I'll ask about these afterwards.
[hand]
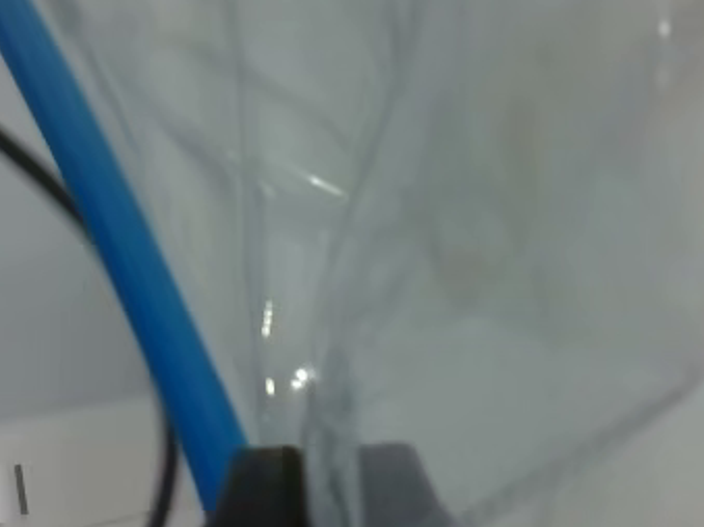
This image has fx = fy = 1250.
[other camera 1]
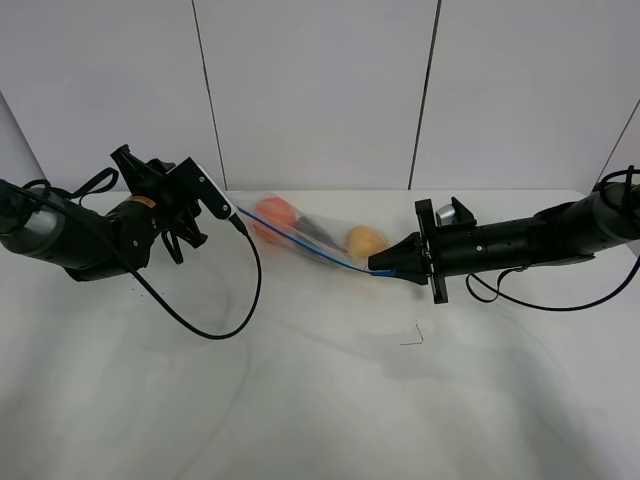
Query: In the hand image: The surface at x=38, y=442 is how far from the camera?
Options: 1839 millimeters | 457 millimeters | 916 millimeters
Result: 916 millimeters
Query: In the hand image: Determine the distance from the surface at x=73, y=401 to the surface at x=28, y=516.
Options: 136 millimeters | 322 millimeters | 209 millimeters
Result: 209 millimeters
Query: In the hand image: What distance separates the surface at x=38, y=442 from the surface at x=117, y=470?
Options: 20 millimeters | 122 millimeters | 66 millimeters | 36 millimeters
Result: 66 millimeters
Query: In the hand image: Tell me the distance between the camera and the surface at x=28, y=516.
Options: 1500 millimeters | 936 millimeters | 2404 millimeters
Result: 936 millimeters
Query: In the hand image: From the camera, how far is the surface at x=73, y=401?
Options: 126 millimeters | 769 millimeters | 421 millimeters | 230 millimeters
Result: 769 millimeters
